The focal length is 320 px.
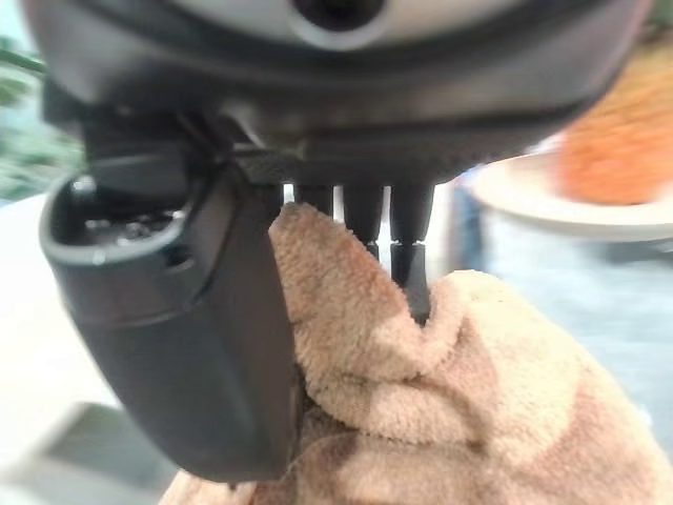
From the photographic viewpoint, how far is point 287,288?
0.08m

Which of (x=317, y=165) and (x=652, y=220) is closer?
(x=317, y=165)

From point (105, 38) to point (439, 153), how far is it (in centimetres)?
5.3

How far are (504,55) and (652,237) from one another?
0.27 m

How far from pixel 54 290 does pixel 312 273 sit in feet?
1.25

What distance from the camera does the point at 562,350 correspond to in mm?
84

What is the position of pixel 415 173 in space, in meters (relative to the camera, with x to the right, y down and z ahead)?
(0.019, -0.021, 0.076)

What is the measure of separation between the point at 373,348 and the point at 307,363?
1.7 centimetres

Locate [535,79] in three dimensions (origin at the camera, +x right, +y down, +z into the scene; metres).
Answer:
(0.030, -0.027, 0.047)

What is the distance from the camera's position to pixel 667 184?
232mm

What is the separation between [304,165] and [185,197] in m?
0.03

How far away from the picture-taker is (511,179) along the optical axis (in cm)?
31.6

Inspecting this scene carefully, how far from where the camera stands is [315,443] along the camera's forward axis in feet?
0.26

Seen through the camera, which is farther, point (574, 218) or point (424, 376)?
point (574, 218)

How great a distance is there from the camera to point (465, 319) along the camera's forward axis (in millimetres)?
89

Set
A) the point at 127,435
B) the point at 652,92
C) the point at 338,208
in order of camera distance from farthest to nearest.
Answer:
the point at 652,92 > the point at 127,435 > the point at 338,208

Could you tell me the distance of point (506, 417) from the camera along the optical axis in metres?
0.08

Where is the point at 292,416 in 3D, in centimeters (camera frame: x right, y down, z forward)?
(-0.9, 3.4, 7.0)

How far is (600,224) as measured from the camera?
9.08 inches

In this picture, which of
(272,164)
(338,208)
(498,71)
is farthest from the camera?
(338,208)

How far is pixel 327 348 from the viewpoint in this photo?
0.255 ft

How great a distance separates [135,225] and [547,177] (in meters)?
0.36

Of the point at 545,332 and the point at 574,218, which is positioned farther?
the point at 574,218
